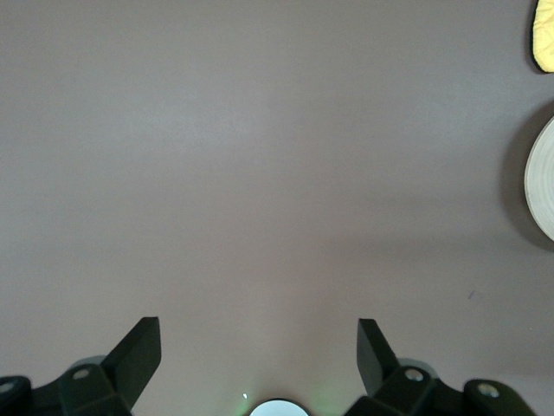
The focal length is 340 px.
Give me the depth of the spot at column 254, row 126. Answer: Around 0.628 metres.
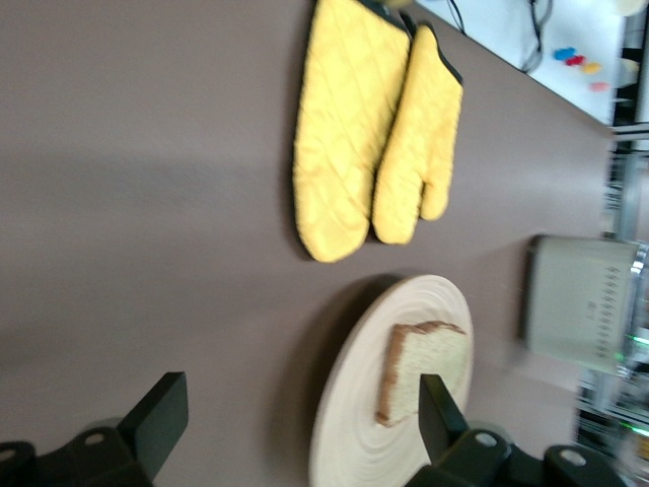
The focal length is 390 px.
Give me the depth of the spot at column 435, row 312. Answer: Around 0.470 metres.
